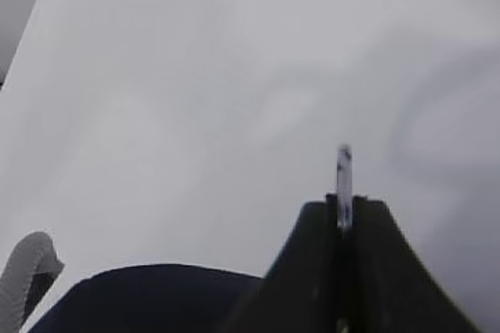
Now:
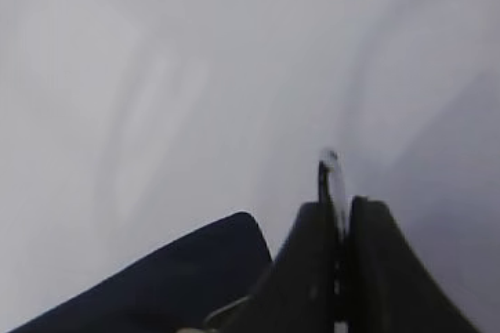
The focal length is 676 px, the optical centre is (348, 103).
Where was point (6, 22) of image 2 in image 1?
[138, 29]
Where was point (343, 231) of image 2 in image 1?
on the gripper
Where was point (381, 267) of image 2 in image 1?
on the gripper
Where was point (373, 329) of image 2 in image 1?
on the gripper
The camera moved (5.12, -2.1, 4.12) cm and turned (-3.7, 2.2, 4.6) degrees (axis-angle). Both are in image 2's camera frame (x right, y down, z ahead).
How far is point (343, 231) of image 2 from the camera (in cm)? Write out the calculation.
Same point in image 1: it moves with the camera, so can't triangulate
Estimated depth ≈ 10.5 cm
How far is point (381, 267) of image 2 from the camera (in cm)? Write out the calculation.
Same point in image 1: it moves with the camera, so can't triangulate
Estimated depth ≈ 9.2 cm
